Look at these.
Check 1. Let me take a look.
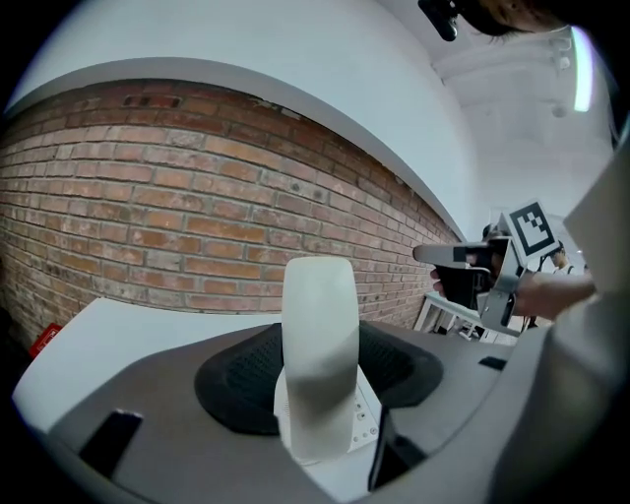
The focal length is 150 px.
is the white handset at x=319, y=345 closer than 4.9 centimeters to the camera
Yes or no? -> No
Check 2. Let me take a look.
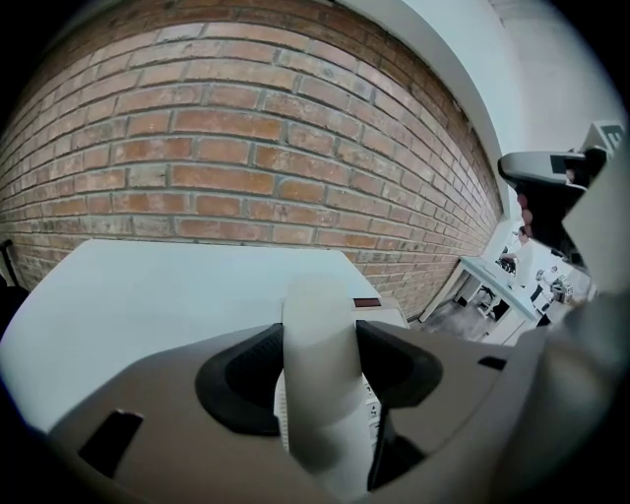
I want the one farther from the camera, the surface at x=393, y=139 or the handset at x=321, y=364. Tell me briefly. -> The surface at x=393, y=139, I'd say.
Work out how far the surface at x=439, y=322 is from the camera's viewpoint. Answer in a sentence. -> I'd say 124.9 centimeters.
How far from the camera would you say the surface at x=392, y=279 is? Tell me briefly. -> Estimated at 66.8 centimeters.
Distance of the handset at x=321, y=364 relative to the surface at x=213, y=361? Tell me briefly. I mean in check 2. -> Approximately 5.8 centimeters.
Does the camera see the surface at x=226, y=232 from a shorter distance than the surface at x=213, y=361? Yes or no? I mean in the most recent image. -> No
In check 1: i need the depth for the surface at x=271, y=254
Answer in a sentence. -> It's 46.0 centimeters away.
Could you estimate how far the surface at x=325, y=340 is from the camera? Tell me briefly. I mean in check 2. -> Looks like 7.9 centimeters.
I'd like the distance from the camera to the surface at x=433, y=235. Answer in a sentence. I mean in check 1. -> I'd estimate 102.2 centimeters.
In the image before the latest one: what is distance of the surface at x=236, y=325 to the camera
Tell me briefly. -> 40.3 centimeters, roughly.
